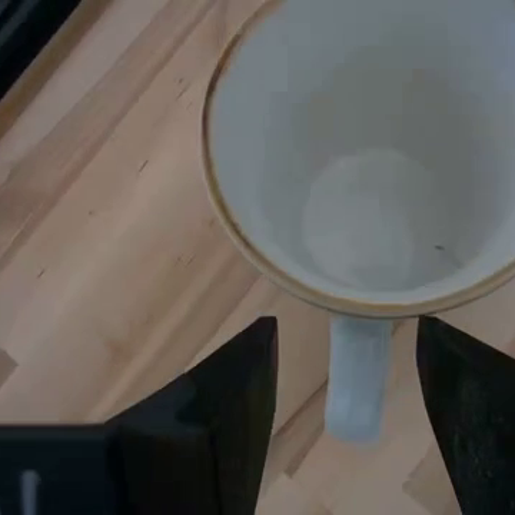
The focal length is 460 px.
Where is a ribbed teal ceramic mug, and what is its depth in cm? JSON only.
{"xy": [398, 122], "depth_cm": 13.9}
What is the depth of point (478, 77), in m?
0.125
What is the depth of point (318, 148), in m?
0.141
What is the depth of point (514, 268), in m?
0.103
